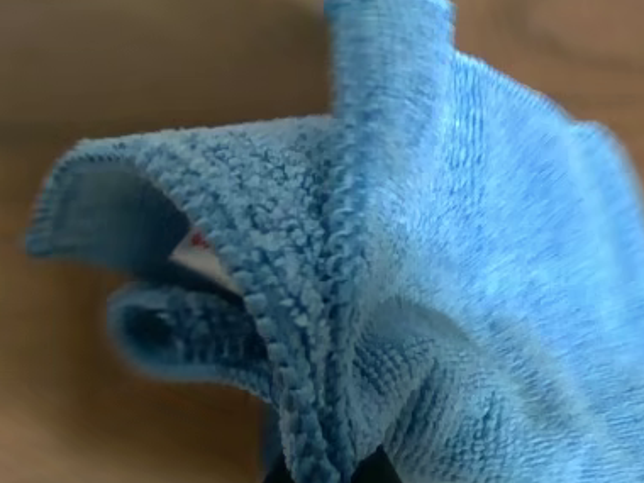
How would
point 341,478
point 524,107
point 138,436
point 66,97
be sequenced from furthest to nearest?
point 524,107, point 66,97, point 138,436, point 341,478

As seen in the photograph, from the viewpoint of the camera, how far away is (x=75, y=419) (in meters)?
0.164

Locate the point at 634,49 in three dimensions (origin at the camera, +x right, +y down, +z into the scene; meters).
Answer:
(0.140, -0.086, 0.247)

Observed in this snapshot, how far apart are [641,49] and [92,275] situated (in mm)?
249

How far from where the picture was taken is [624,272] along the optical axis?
214 mm

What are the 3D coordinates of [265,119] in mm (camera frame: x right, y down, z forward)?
(-21, -44, 202)

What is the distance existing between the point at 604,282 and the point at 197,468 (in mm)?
164

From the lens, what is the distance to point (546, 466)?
0.180 m

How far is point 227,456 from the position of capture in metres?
0.170

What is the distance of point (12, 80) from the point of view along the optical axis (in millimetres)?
187

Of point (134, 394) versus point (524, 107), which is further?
point (524, 107)

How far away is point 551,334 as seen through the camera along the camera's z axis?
19.9 centimetres

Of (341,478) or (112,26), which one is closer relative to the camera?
(341,478)

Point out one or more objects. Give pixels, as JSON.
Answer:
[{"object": "cloth", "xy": [494, 310]}]

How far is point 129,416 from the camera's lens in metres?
0.167

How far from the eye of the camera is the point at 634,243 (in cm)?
21.8

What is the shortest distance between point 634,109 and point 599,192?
0.048 m

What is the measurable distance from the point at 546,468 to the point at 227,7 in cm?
20.1
